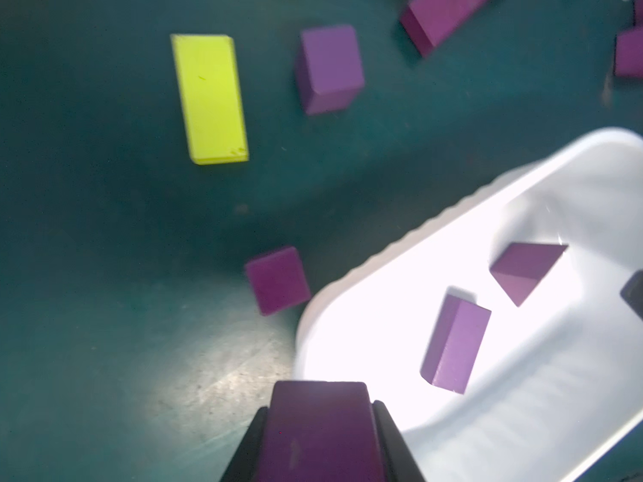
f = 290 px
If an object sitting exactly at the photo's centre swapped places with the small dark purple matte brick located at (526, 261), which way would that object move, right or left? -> Right.
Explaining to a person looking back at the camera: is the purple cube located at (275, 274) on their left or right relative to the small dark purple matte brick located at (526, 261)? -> Right.
